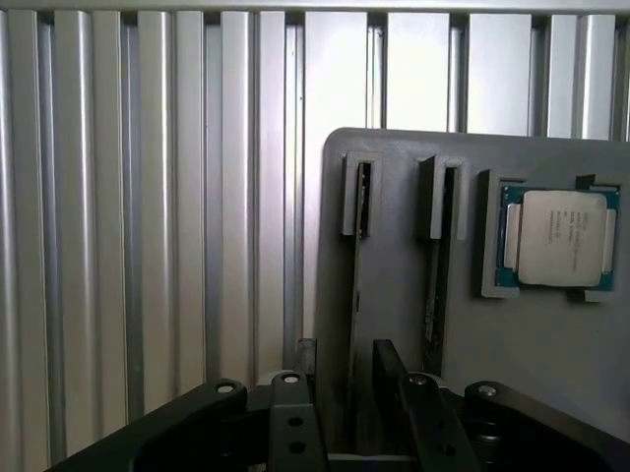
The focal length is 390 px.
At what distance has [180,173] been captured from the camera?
18.9cm

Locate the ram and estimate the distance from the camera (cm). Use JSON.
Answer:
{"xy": [354, 296], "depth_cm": 17.4}

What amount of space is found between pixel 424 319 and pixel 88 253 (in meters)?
0.168

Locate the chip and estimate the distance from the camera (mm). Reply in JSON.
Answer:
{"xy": [561, 237], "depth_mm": 169}

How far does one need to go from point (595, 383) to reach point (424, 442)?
0.161m

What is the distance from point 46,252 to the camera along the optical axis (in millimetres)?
191

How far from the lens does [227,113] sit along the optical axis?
0.187 meters

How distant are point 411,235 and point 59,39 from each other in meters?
0.194

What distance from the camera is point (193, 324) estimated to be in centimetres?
19.1

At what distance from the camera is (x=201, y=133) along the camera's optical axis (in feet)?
0.617

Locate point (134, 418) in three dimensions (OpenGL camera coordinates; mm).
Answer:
(-90, -90, -193)

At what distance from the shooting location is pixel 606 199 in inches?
6.70

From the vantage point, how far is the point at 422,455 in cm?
7.2

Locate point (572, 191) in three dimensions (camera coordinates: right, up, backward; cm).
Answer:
(11.3, 2.2, -16.8)

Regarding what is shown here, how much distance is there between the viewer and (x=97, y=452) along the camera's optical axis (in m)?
0.075

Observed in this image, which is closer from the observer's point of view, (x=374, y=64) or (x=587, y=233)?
(x=587, y=233)

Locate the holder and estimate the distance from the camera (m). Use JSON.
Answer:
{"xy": [394, 256], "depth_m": 0.184}

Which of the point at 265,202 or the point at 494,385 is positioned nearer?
the point at 494,385

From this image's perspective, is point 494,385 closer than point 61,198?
Yes

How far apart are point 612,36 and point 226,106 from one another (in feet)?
0.625
